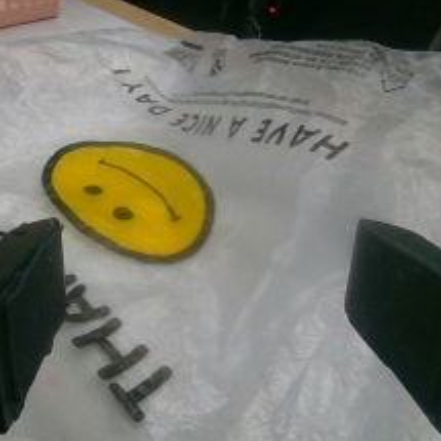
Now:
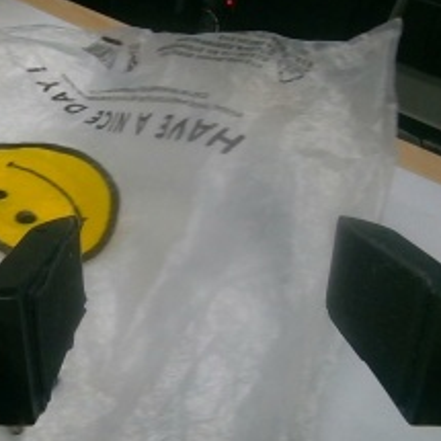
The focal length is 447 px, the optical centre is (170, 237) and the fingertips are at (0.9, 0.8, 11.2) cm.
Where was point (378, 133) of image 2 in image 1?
out of view
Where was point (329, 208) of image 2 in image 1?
[429, 217]
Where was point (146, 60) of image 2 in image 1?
[235, 65]
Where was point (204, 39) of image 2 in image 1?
[300, 47]
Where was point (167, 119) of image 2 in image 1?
[264, 124]
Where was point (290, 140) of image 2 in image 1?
[391, 149]
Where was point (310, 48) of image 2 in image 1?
[412, 58]
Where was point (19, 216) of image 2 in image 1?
[116, 212]
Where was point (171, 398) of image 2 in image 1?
[284, 396]
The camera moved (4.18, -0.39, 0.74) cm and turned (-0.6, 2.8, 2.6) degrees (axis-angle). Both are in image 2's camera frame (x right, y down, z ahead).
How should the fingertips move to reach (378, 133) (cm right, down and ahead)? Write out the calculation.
Match in image 1: out of view, so can't triangulate
Depth by eye ≈ 22.5 cm
Right of the camera = (x − centre x) × depth / focal length = (378 − 170) × 22.5 / 447 = 10.5 cm
Down from the camera = (y − centre y) × depth / focal length = (133 − 237) × 22.5 / 447 = -5.2 cm
Offset = (right, down, depth) − fingertips = (10.5, -5.2, 22.5) − (0.9, 0.8, 11.2) = (9.6, -6.0, 11.3) cm
Would closing now pinch that exact spot? no
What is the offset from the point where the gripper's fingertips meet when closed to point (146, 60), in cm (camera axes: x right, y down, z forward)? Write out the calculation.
Match in image 1: (235, 65)
Lens distortion: small
With the camera's turn undone = (235, 65) rotated by (0.6, -2.8, -2.6) degrees = (205, 58)
Shift in x = 205 − 146 = 59 px
Pixels from centre = 205 − 170 = 35 px
Depth = (focal length × move right − pixels from centre × move ahead) / shift = (447 × 4.18 − 35 × 0.74) / 59 = (1868.46 − 25.9) / 59 = 1842.56 / 59 = 31.2 cm
Right of the camera = (x − centre x) × depth / focal length = (146 − 170) × 31.2 / 447 = -1.7 cm
Down from the camera = (y − centre y) × depth / focal length = (60 − 237) × 31.2 / 447 = -12.4 cm
Offset = (right, down, depth) − fingertips = (-1.7, -12.4, 31.2) − (0.9, 0.8, 11.2) = (-2.6, -13.2, 20.0) cm
Would closing now pinch that exact spot? no
